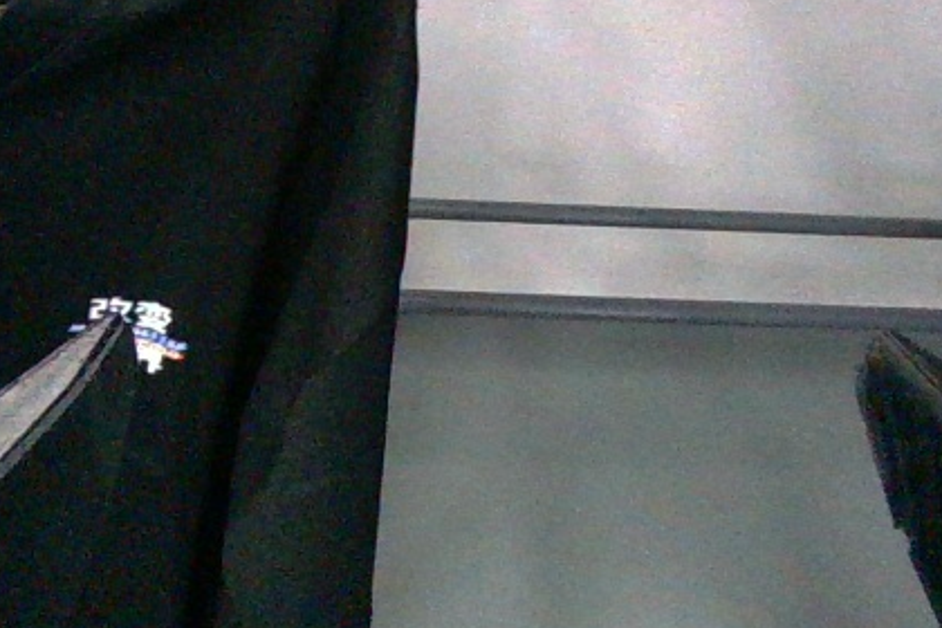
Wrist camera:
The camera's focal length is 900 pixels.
What is the separation between the fingertips and the black T-shirt located at 171,144? about 21.7 centimetres
